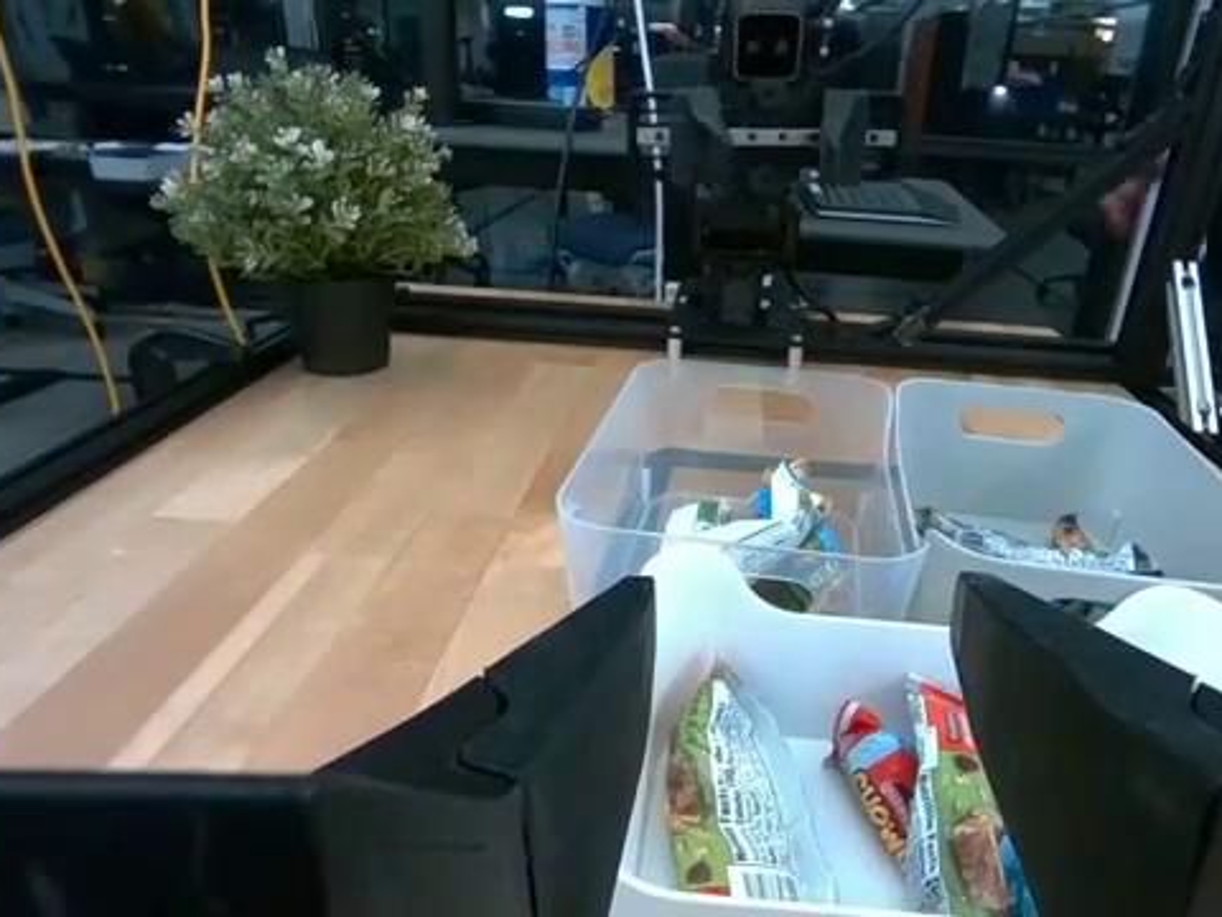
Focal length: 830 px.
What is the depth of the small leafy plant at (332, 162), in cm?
59.3
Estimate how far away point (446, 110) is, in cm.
111.1
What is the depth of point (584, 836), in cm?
7.2
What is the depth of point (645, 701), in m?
0.096
